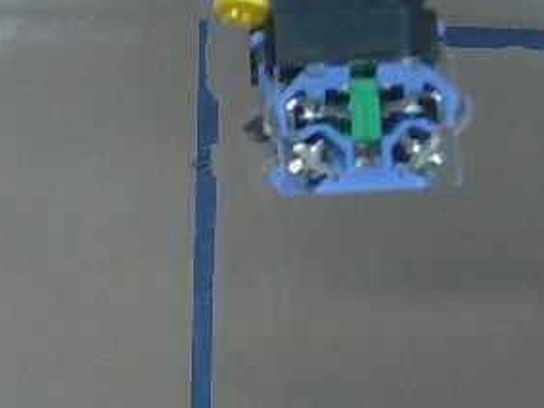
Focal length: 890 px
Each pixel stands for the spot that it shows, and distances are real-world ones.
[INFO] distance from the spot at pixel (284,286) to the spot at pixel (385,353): 6.0 centimeters
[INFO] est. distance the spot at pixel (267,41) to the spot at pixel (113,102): 16.3 centimeters
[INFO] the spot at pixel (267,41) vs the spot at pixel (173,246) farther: the spot at pixel (173,246)
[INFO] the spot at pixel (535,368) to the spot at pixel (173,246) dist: 18.9 centimeters
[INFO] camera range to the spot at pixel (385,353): 44.7 centimeters
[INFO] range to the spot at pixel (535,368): 45.9 centimeters
